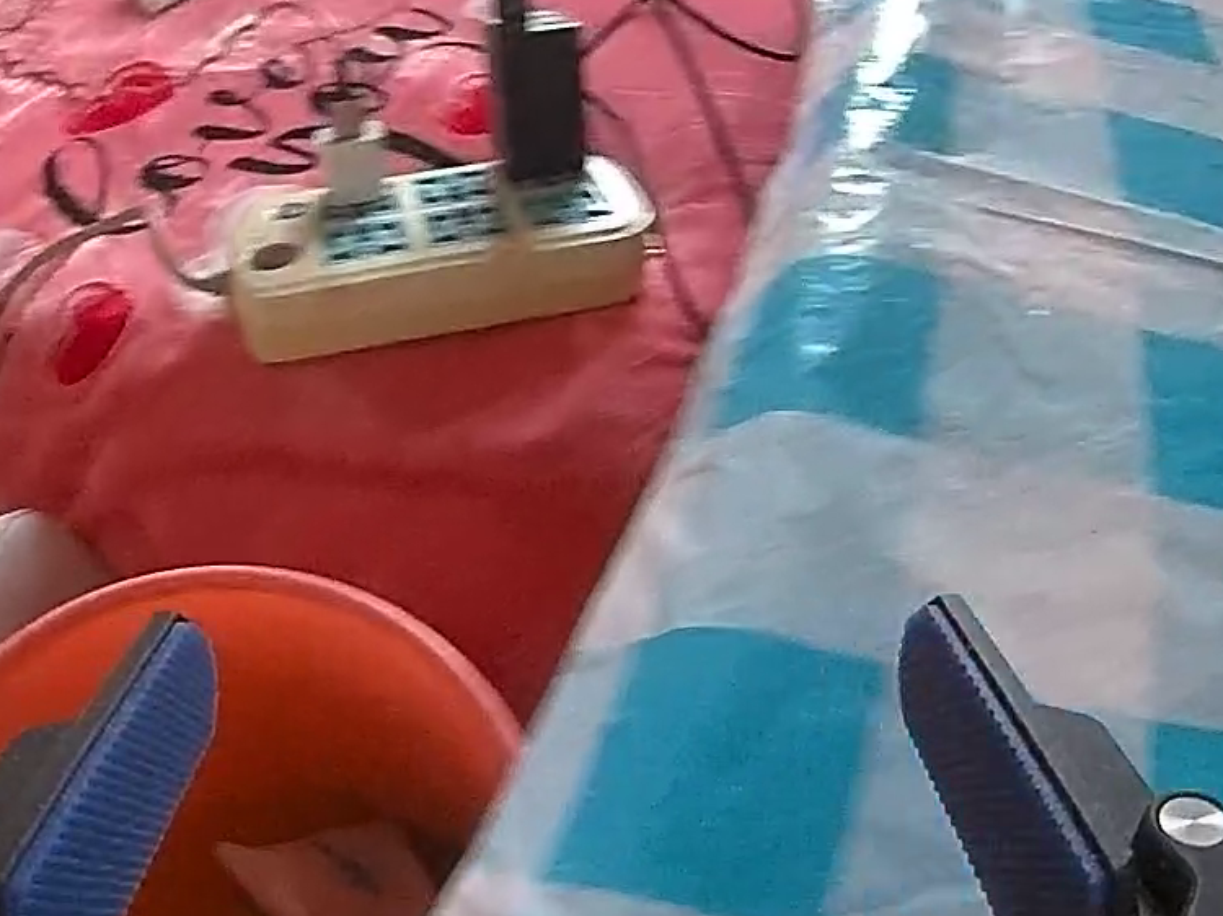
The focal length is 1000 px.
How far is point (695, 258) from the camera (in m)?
0.410
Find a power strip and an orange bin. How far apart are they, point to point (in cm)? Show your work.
Power strip: at (455, 248), depth ~ 37.8 cm
Orange bin: at (346, 711), depth ~ 31.6 cm
Gap across the image ~ 16.3 cm
Depth gap = 37.8 - 31.6 = 6.2 cm
Total distance = sqrt(gap across the image**2 + depth gap**2) = sqrt(16.3**2 + 6.2**2) = 17.4 cm
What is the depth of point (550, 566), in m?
0.341
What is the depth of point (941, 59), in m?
0.317
